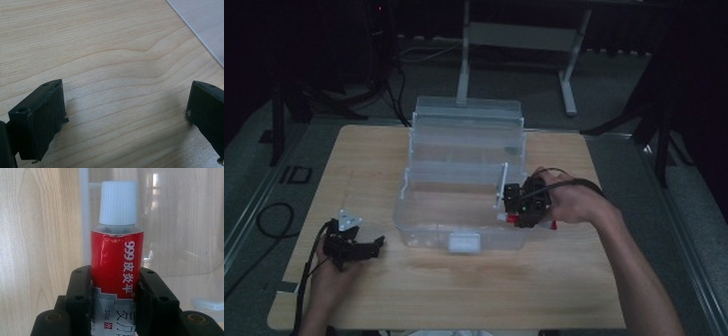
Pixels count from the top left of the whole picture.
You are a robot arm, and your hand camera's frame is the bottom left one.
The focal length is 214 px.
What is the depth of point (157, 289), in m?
0.083
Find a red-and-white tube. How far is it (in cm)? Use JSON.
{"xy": [114, 270], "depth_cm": 8.5}
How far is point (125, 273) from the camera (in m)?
0.086
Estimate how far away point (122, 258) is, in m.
0.084
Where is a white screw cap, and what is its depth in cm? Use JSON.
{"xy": [118, 202], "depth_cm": 8.3}
